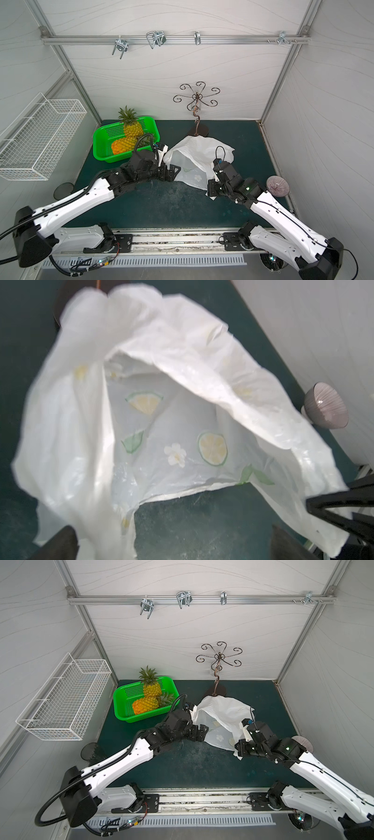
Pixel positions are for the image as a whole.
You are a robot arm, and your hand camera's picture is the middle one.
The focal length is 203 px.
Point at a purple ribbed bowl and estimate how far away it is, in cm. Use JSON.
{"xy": [325, 404], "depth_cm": 49.8}
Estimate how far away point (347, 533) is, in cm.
19.3
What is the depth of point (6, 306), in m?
0.32
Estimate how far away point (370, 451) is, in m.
0.52
